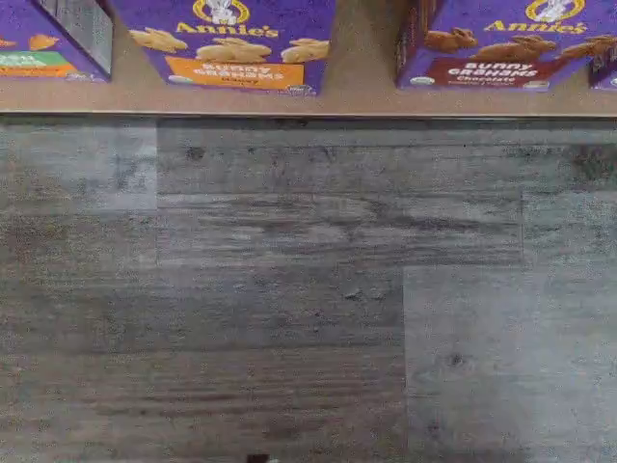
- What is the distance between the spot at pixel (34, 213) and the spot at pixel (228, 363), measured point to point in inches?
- The Euclidean distance from the spot at pixel (34, 213) to the spot at pixel (228, 363) measures 9.6 inches.
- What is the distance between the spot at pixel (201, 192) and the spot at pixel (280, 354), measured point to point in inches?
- The Euclidean distance from the spot at pixel (201, 192) to the spot at pixel (280, 354) measures 7.2 inches.
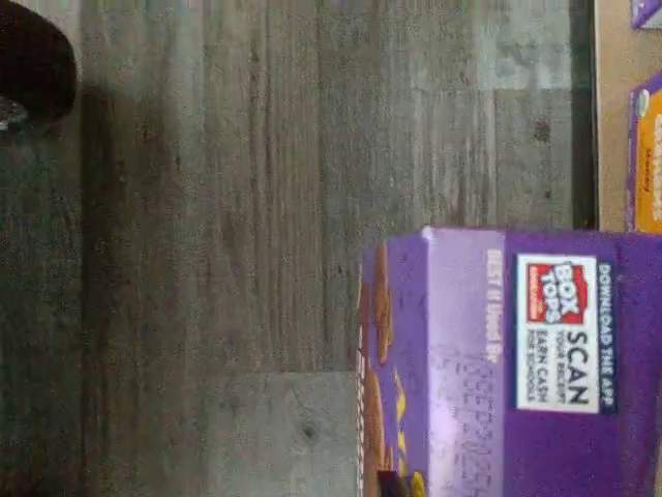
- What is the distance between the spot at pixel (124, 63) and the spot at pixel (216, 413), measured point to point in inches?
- The Euclidean distance from the spot at pixel (124, 63) to the spot at pixel (216, 413) measures 12.7 inches.
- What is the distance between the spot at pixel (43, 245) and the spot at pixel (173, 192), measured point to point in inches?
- The Euclidean distance from the spot at pixel (43, 245) to the spot at pixel (173, 192) measures 4.9 inches.
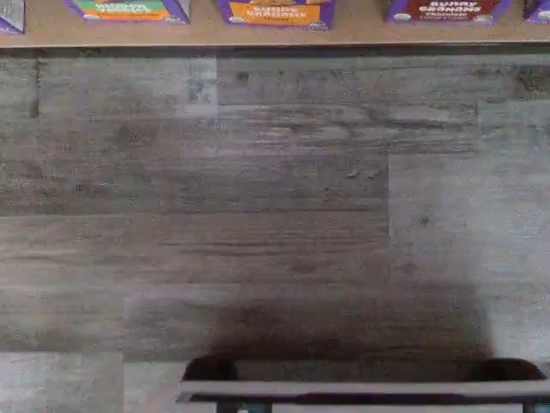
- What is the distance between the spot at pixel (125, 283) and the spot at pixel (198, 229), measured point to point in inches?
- The Euclidean distance from the spot at pixel (125, 283) to the spot at pixel (198, 229) measures 5.3 inches.
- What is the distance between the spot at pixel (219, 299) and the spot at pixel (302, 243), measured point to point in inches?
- The Euclidean distance from the spot at pixel (219, 299) to the spot at pixel (302, 243) measures 5.7 inches.
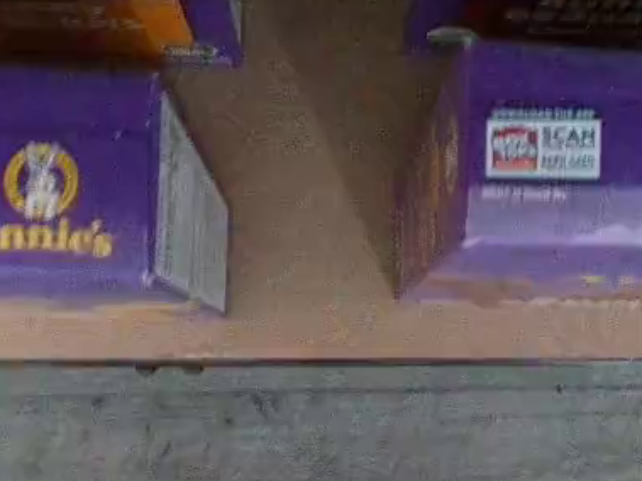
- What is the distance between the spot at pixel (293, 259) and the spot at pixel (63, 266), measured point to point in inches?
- The Euclidean distance from the spot at pixel (293, 259) to the spot at pixel (63, 266) measures 8.2 inches.
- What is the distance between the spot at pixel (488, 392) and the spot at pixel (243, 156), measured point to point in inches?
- The Euclidean distance from the spot at pixel (488, 392) to the spot at pixel (243, 156) measures 6.6 inches.
